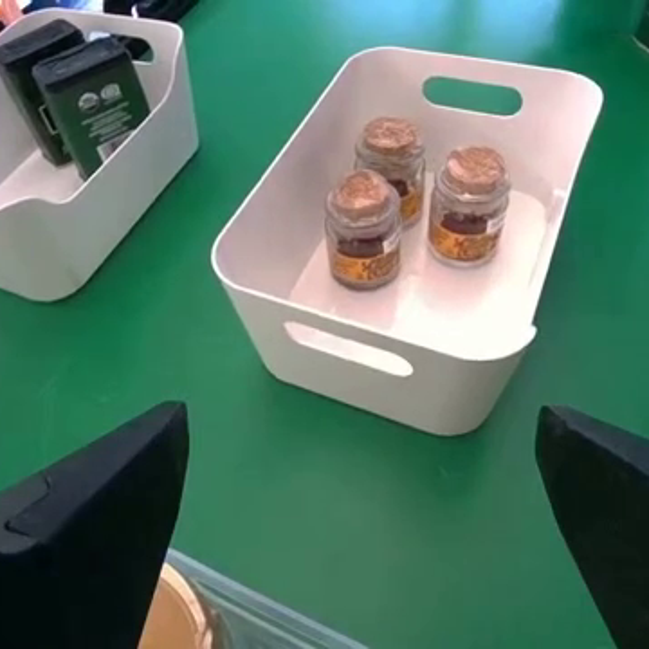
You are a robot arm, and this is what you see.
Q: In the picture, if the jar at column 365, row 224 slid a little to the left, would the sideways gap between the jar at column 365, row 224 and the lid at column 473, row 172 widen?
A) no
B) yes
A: B) yes
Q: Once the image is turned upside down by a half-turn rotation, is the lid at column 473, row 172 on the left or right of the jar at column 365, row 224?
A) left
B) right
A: A) left
